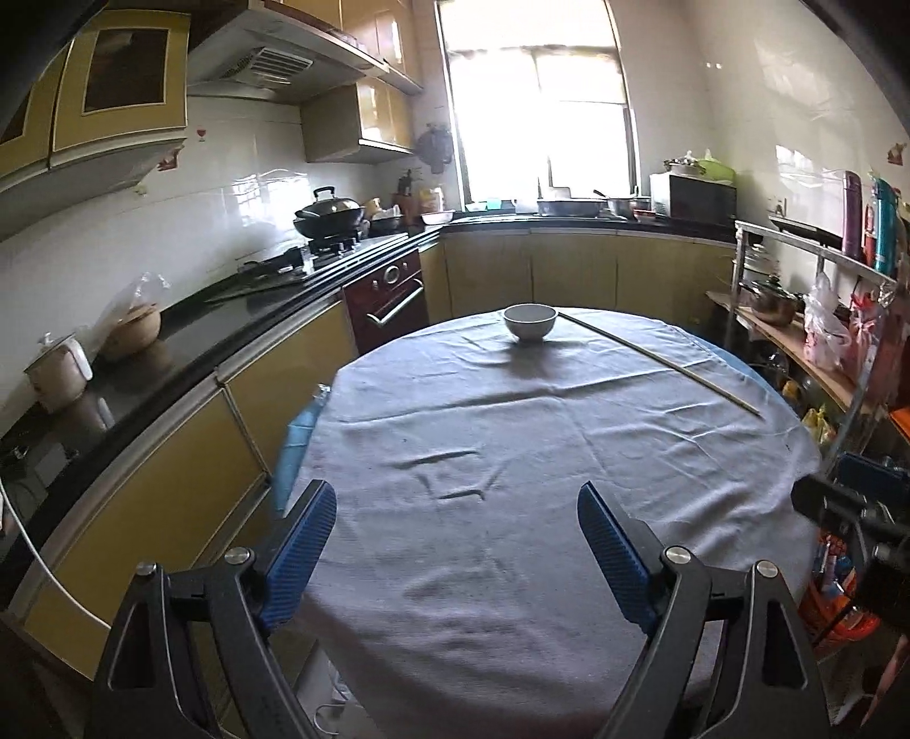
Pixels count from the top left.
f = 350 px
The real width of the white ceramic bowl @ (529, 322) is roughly 10.3 cm.
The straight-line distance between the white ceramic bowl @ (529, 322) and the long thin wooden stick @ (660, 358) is 27.3 cm.
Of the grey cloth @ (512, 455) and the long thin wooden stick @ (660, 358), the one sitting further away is the long thin wooden stick.
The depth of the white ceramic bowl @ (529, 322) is 66.9 cm.
